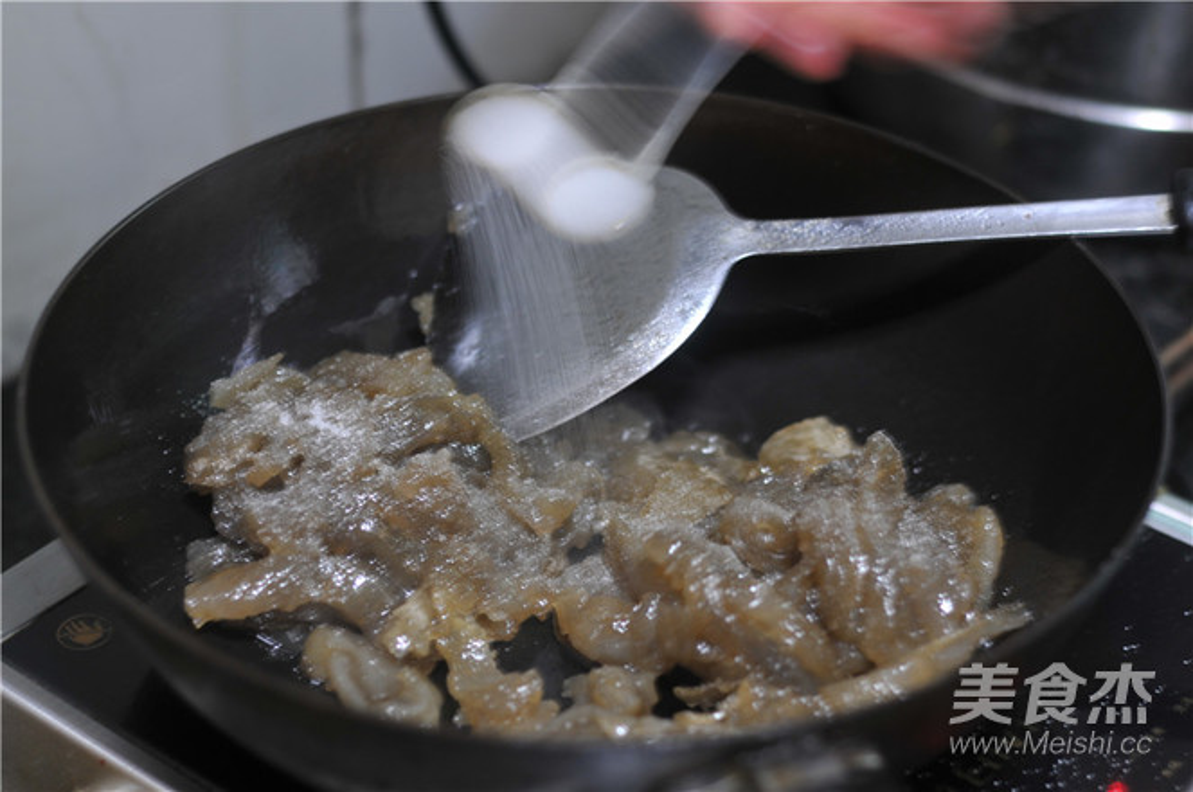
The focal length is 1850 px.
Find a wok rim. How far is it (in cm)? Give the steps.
Location: (520, 742)
Edges: (35, 490), (1141, 526)
Size in pixels = √((1141 - 35)² + (526 - 490)²) = 1107 px
True size ≈ 31.0 cm
Depth = focal length × true size / size in pixels = 1850 × 31.0 / 1107 = 51.8 cm
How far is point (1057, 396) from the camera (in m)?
0.68
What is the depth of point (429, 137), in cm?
73.6
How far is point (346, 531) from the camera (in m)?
0.64
